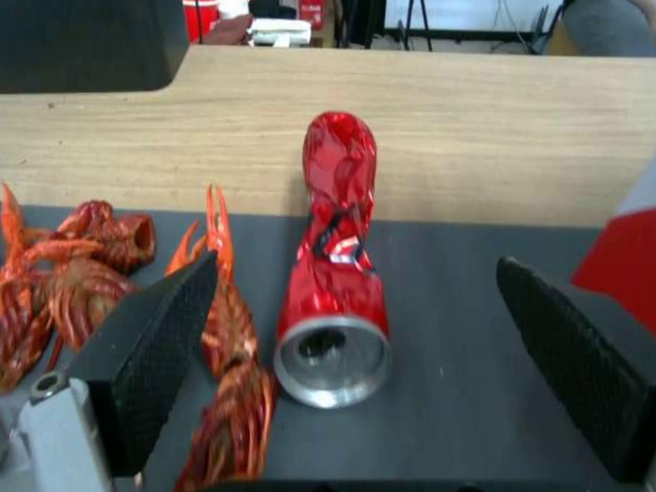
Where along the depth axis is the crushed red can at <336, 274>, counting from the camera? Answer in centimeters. Around 15.7 cm.
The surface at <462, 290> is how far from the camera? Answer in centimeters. Roughly 21.6 cm from the viewpoint.
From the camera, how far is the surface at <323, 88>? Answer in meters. Depth: 0.374 m.
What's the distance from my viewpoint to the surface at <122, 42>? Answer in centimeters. About 33.7 cm from the camera.
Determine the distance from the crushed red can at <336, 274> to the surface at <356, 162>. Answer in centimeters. My estimate is 7.3 cm.
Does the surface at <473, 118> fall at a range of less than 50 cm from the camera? Yep.
